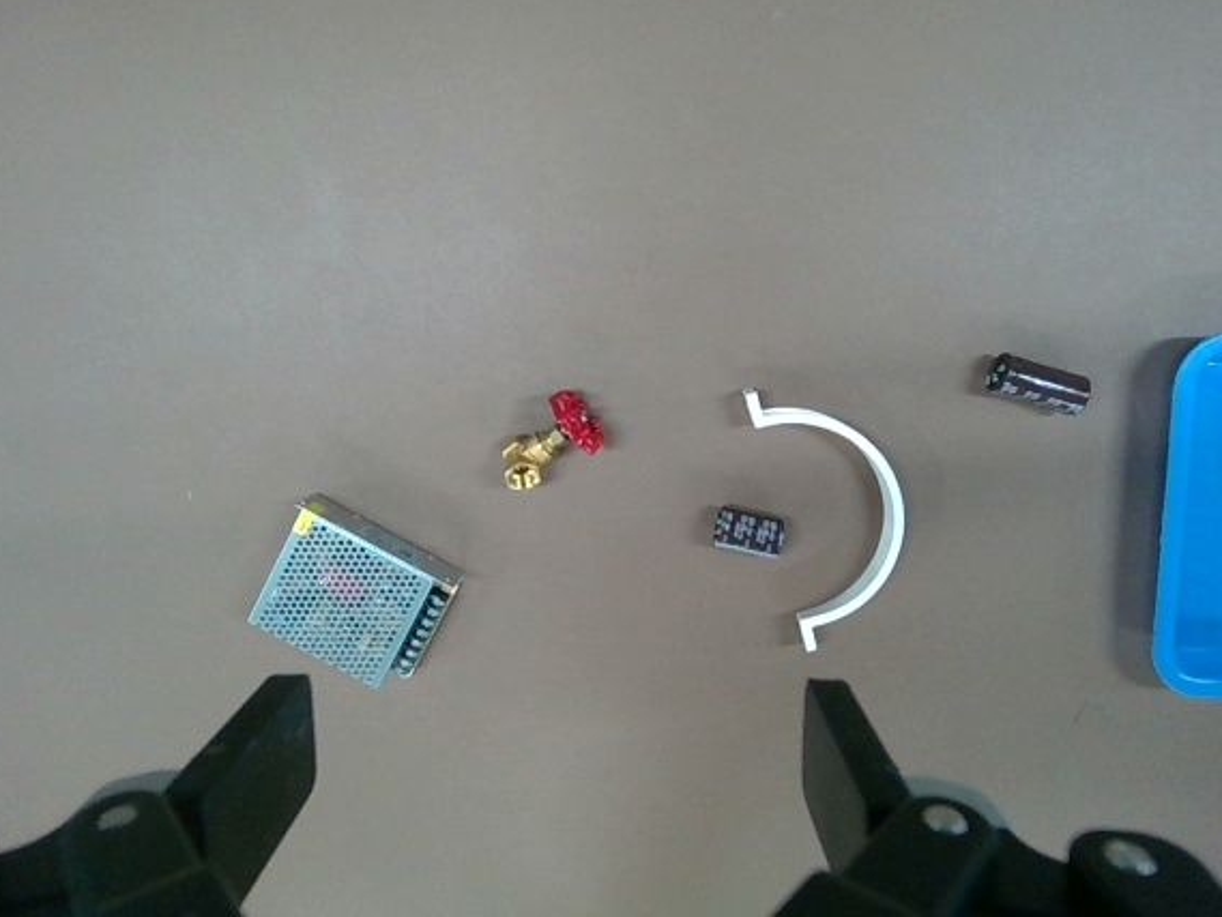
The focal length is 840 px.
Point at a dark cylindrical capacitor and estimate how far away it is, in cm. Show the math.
Pixel: (1031, 383)
Opposite edges: (986, 369), (1087, 399)
Span in pixels = √((1087 − 986)² + (399 − 369)²) = 105 px
Actual span ≈ 7.1 cm
Distance from the camera = focal length × actual span ÷ span in pixels = 840 × 7.1 ÷ 105 = 56.8 cm
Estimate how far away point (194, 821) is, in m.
0.113
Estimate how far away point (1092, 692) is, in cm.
63.2
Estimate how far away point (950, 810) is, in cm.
10.5
